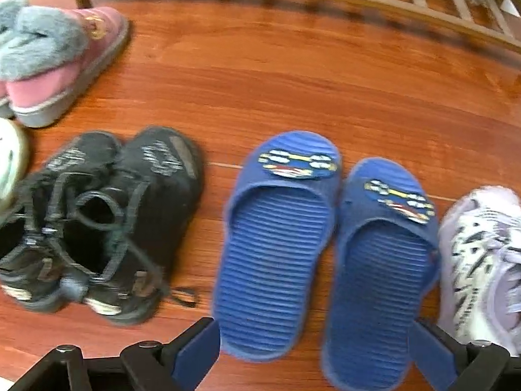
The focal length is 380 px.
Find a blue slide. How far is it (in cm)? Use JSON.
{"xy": [281, 208], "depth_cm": 29.6}
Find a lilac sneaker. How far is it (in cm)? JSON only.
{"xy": [495, 265], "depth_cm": 24.9}
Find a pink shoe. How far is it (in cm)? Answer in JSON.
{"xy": [59, 50], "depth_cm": 27.9}
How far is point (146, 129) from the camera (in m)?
0.298
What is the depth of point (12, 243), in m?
0.197
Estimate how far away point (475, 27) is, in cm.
43.2
